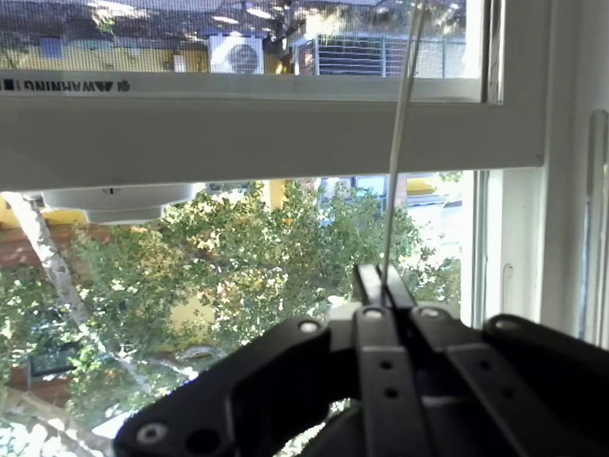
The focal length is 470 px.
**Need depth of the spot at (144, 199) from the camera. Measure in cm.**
23.6 cm, roughly.

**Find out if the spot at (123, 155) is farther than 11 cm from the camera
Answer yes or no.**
Yes.

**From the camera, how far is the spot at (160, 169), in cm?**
The depth is 22.5 cm.

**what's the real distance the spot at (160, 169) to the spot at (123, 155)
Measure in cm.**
I'd say 1.8 cm.

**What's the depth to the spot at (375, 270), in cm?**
I'd estimate 16.0 cm.

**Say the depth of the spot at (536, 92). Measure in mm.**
306 mm or so.

